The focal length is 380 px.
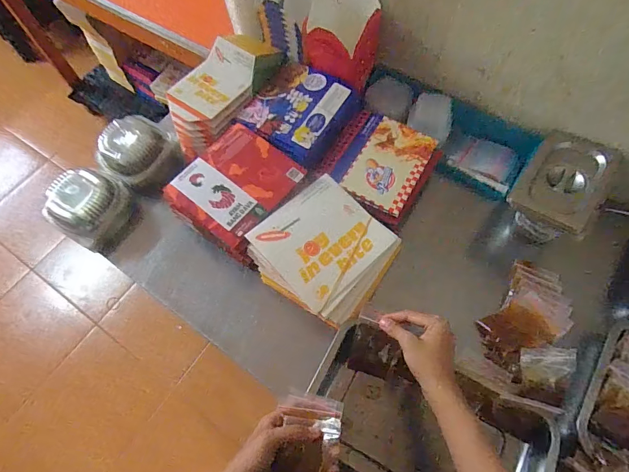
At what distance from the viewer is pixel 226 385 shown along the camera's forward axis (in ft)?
4.484

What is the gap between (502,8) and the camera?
0.580 metres

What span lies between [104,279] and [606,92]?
166.5cm

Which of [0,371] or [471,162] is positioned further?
[0,371]

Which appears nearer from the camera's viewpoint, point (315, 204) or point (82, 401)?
point (315, 204)

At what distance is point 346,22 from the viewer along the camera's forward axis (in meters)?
0.702

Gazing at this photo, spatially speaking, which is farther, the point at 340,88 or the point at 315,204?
the point at 340,88

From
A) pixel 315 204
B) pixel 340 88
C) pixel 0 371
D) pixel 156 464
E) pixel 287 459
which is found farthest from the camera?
pixel 0 371

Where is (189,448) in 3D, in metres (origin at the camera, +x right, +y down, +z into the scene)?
(-0.418, 0.712, 1.280)

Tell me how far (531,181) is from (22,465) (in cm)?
172.2

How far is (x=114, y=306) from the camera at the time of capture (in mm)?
1495

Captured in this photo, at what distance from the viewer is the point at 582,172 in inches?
23.48

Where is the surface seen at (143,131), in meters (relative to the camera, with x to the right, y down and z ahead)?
(-0.311, -0.190, 0.695)

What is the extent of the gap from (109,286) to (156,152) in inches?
42.55

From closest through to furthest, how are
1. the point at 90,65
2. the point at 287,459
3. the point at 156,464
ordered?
the point at 287,459 → the point at 156,464 → the point at 90,65

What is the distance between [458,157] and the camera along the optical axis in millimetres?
725

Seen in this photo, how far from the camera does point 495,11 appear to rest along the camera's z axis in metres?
0.586

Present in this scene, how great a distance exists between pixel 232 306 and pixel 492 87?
570mm

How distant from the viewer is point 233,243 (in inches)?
22.75

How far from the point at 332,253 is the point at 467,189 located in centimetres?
32.6

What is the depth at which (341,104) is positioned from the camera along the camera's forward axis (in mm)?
671

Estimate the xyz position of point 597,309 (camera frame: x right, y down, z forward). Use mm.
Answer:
(475, 124, 640)

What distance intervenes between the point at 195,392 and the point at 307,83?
113.1cm
